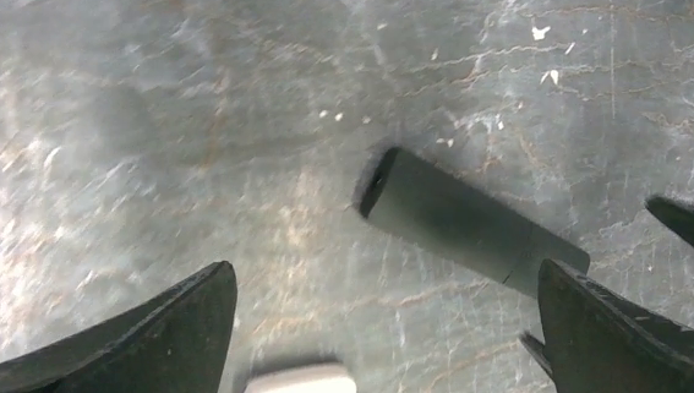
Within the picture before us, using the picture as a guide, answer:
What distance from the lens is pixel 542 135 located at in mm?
284

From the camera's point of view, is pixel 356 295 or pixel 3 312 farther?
pixel 356 295

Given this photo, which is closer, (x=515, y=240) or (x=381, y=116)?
(x=381, y=116)

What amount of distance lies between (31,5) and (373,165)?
0.145 meters

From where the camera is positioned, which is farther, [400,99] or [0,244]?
[400,99]

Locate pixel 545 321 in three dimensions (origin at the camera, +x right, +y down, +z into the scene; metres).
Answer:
(0.054, 0.034, 0.139)

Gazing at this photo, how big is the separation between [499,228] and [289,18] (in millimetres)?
142

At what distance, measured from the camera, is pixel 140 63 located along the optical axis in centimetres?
20.9

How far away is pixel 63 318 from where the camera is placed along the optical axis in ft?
0.719

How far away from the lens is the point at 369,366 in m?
0.276

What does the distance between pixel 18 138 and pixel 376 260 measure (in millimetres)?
156

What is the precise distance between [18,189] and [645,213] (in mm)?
338

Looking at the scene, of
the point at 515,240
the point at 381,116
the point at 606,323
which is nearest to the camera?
the point at 606,323

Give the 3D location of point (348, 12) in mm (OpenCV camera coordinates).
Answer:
(1, -80, 232)

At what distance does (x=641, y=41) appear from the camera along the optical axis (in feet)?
0.968

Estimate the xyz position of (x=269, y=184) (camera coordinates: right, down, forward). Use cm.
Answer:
(-3.3, -0.5, 23.7)

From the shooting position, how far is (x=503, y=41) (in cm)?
26.2

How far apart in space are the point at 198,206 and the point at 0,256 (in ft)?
0.238

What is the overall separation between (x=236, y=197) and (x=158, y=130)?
0.136 ft

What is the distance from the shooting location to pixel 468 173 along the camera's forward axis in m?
0.272

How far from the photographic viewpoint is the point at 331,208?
24.9 cm

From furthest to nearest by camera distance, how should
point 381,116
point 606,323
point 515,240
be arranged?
point 515,240, point 381,116, point 606,323

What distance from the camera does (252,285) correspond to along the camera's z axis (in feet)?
0.801
